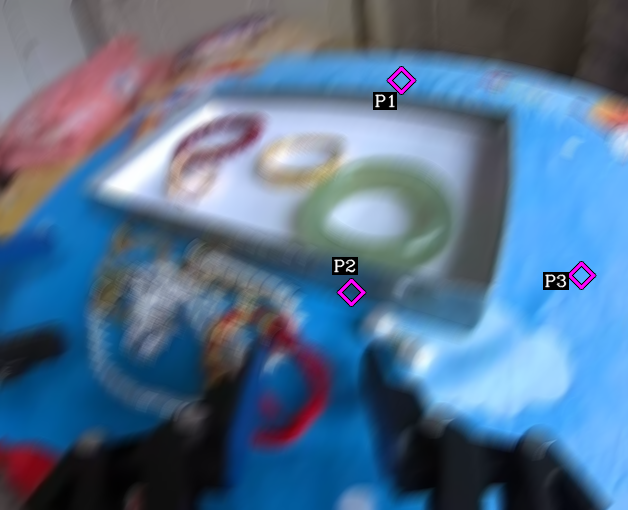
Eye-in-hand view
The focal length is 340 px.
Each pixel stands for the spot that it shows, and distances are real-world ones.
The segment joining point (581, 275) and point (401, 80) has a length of 292 millimetres.
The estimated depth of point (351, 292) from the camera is 148 millimetres.
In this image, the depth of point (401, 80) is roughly 342 millimetres.
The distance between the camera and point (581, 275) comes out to 140 millimetres.
